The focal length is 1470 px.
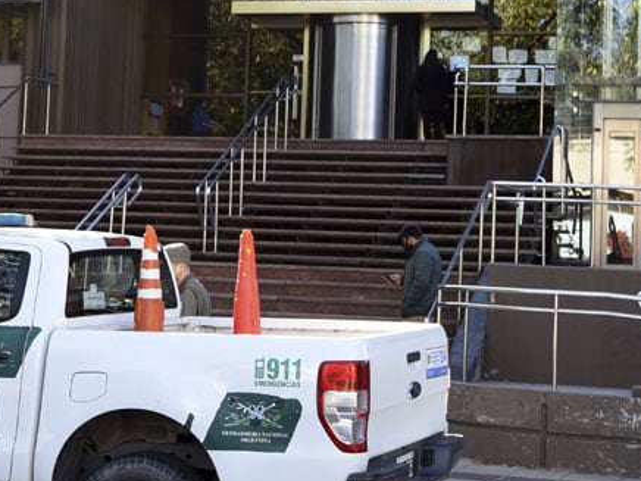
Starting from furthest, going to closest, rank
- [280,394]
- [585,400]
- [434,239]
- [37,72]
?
[37,72], [434,239], [585,400], [280,394]

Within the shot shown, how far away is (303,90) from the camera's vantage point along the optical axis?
86.1ft

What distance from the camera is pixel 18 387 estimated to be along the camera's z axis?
7596mm

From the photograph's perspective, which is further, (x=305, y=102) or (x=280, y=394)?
(x=305, y=102)

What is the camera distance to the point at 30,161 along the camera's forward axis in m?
23.3

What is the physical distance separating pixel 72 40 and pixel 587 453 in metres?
15.4

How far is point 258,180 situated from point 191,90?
7145 mm

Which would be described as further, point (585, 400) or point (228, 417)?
point (585, 400)

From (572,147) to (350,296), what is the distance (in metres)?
5.51

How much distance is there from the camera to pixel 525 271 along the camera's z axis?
15.3 m

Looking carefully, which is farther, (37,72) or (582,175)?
(37,72)

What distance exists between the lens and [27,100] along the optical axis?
24.6 meters

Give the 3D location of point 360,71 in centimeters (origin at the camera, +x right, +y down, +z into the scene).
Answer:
(70, -294, 2554)

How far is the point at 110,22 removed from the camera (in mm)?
26741

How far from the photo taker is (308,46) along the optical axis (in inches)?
1027

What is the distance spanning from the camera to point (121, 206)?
2088 cm

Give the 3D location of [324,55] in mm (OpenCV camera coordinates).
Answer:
(64, -3259, 25814)

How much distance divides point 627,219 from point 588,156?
2.98 m

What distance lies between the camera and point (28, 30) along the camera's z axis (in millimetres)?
24955

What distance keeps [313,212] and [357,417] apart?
42.6ft

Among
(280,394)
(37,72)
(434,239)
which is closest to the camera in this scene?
(280,394)

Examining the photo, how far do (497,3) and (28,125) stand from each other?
8.58 metres

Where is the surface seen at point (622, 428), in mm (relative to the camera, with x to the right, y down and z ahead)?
(2427, 1508, 12055)
